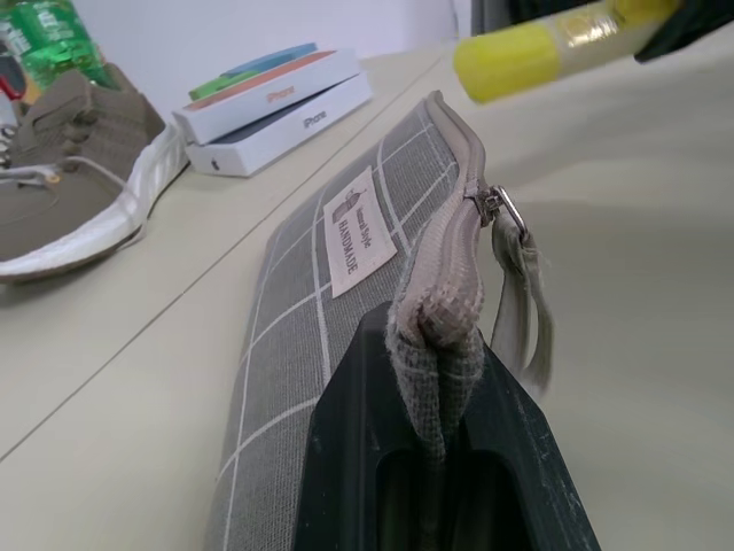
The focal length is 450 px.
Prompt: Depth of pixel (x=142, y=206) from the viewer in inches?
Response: Roughly 13.9 in.

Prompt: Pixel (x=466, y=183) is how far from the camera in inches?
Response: Its depth is about 4.5 in.

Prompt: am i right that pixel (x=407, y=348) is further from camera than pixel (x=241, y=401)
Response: No

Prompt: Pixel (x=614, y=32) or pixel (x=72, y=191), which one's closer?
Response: Pixel (x=614, y=32), I think.

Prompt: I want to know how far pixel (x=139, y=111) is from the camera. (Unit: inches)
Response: 15.7 in.

